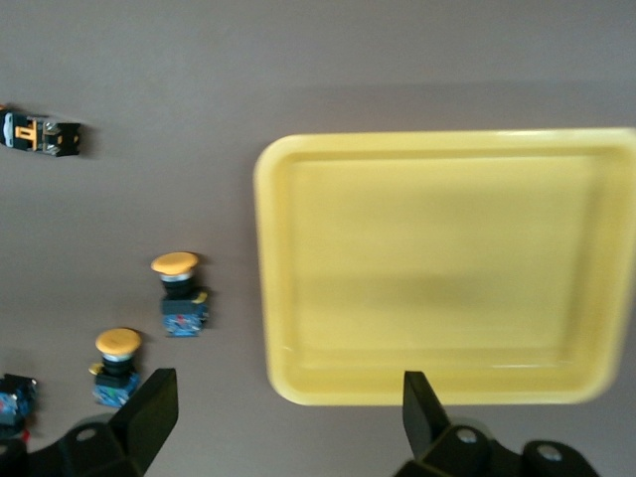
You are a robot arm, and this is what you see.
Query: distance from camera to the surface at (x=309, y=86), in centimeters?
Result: 32.7 centimeters.
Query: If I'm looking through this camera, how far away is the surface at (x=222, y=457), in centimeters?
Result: 44.3 centimeters.
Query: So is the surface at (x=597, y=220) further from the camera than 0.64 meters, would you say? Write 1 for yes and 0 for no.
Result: 0
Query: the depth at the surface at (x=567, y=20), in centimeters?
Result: 30.6 centimeters.
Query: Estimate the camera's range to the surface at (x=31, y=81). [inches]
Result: 13.1 inches.
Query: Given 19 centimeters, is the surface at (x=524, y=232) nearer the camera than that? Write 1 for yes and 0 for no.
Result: 0
